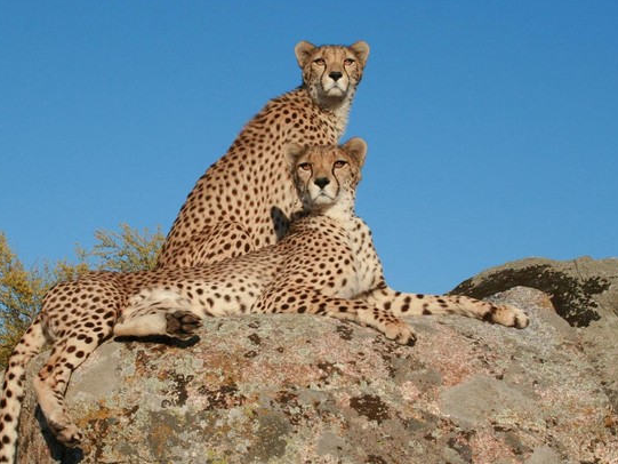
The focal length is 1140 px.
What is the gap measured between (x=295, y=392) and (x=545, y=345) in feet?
5.88

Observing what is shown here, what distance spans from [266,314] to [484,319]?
4.94ft

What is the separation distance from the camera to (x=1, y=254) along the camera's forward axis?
16.2 metres

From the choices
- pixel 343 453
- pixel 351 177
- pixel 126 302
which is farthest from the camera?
pixel 351 177

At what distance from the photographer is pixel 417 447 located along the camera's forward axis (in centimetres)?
538

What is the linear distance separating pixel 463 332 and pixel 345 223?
60.8 inches

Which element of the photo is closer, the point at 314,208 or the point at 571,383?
the point at 571,383

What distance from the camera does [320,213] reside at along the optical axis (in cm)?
770

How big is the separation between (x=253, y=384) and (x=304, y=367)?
11.5 inches

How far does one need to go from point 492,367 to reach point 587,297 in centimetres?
190

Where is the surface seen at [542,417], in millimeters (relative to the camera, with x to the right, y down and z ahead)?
(1182, 943, 5845)

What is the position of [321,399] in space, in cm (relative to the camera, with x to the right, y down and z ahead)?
(6, 79, 542)

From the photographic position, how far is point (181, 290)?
667 centimetres

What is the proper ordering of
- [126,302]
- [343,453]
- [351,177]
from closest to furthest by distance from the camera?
[343,453] → [126,302] → [351,177]

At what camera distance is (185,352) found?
555 cm

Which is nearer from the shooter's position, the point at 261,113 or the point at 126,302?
the point at 126,302

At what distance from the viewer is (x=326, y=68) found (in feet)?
28.8

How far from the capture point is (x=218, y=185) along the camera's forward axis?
27.4 ft

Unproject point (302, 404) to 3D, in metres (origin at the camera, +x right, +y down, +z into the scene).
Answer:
(-0.03, 0.81, 5.38)

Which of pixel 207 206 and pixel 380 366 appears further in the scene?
pixel 207 206

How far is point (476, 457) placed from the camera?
17.9 ft

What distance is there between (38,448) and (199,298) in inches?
61.0

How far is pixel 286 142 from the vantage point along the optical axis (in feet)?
28.1
